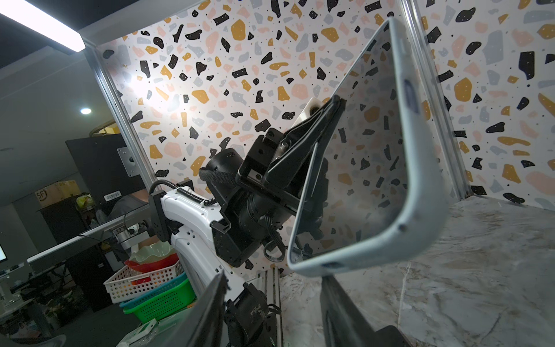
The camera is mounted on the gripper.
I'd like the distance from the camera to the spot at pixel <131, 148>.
0.674m

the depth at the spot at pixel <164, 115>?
0.696m

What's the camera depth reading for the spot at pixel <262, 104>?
0.709m

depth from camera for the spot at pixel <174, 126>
0.700m

